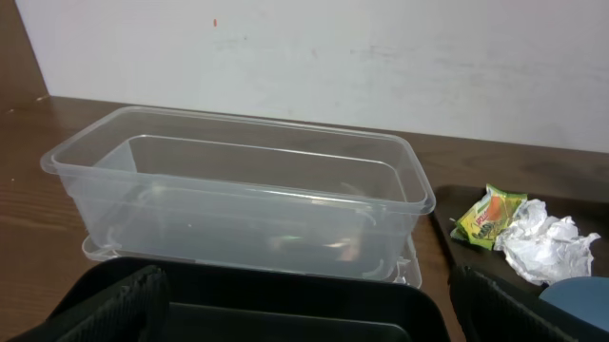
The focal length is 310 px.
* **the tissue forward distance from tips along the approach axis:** 18.7 cm
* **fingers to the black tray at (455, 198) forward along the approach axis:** 29.0 cm
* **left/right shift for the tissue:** Right: 25.3 cm
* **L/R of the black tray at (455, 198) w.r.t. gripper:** Right
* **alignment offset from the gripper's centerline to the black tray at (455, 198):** Right: 20.2 cm, down: 14.4 cm
